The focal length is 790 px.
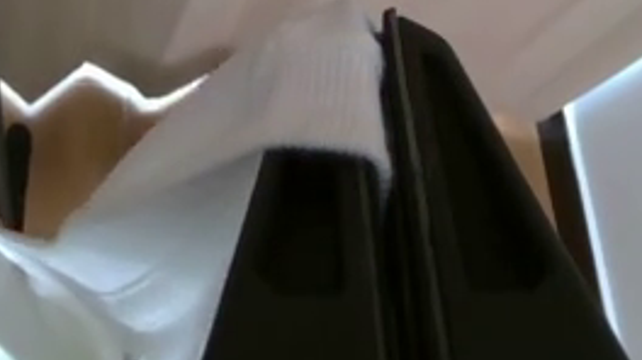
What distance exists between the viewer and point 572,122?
1548 millimetres

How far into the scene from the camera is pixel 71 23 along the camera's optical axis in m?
1.174

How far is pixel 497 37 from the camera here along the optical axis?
1261 mm

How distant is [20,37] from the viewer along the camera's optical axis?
110.3 centimetres

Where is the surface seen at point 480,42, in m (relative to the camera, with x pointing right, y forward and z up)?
(0.259, 1.277, 0.224)

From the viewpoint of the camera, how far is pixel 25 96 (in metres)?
1.299

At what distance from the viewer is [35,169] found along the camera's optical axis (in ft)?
4.330

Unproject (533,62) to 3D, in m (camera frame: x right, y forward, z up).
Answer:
(0.364, 1.347, 0.202)

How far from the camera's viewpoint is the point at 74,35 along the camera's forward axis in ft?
4.003

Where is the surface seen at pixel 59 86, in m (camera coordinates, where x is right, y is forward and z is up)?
(-0.451, 1.365, 0.163)

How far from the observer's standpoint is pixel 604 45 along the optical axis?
1.305m

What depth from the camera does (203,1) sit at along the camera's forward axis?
42.58 inches
